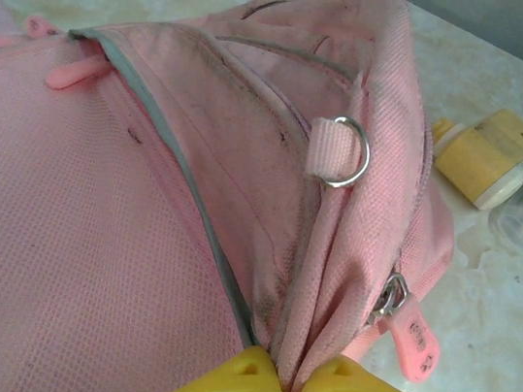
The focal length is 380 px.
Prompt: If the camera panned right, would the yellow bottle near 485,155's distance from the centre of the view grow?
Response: no

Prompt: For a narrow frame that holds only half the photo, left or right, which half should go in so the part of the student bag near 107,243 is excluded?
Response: right

